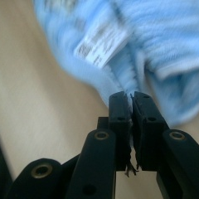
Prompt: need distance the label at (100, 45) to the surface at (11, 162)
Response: The segment joining the label at (100, 45) and the surface at (11, 162) has a length of 5.2 in.

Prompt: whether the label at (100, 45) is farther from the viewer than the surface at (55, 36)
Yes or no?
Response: no

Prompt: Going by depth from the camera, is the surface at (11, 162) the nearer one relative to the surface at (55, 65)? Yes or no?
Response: yes

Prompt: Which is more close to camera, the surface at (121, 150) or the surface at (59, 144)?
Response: Of the surface at (121, 150) and the surface at (59, 144), the camera is closer to the surface at (121, 150).

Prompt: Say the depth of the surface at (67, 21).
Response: From the viewpoint of this photo, the surface at (67, 21) is 6.5 in away.

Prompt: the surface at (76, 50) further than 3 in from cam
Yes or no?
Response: yes

